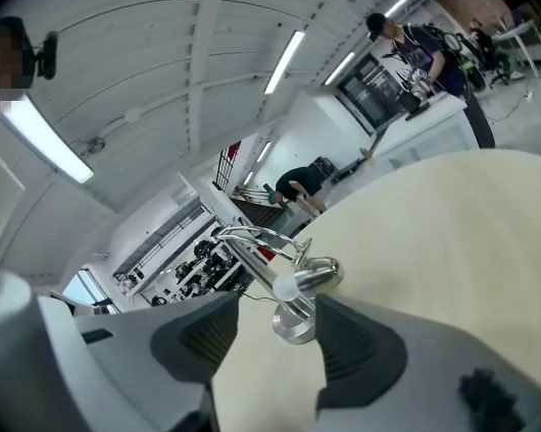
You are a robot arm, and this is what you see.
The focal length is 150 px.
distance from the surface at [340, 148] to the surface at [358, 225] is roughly 15.3ft
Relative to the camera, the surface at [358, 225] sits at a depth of 1.4ft.
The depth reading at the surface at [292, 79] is 10.4ft.
